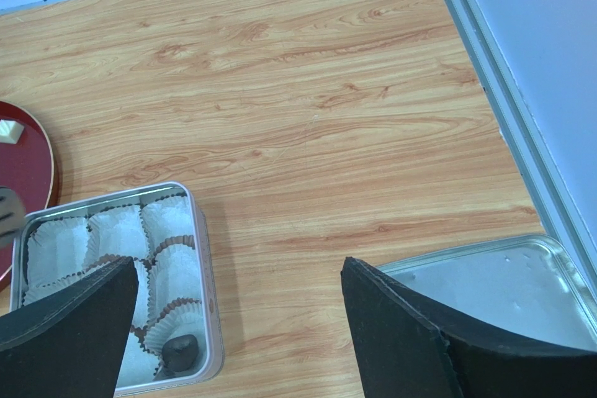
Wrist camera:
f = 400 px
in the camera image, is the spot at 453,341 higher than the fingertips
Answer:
no
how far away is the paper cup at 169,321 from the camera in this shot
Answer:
14.4 inches
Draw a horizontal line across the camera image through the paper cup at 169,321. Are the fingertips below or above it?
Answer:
above
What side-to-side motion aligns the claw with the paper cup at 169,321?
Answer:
2.5 inches to the left
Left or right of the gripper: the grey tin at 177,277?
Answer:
left
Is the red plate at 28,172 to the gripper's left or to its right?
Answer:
left
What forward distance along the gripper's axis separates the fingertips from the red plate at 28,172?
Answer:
10.8 inches
